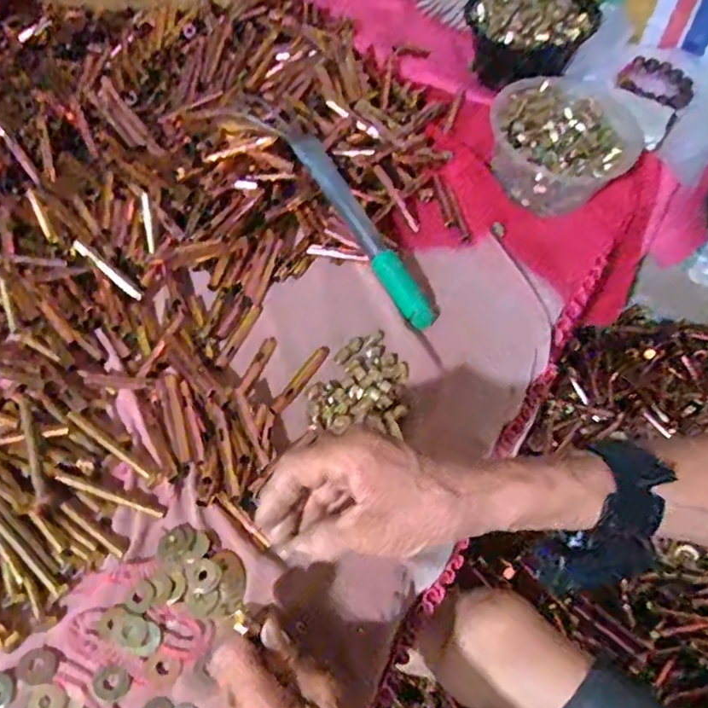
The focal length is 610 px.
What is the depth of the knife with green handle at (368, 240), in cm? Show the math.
Edge pixels: (293, 132), (429, 327)
Real size ~ 24.3 cm
Size in the image = sqrt((429 - 293)**2 + (327 - 132)**2) = 238 px
Distance from the camera = focal length * real size / size in the image = 610 * 24.3 / 238 = 62.3 cm
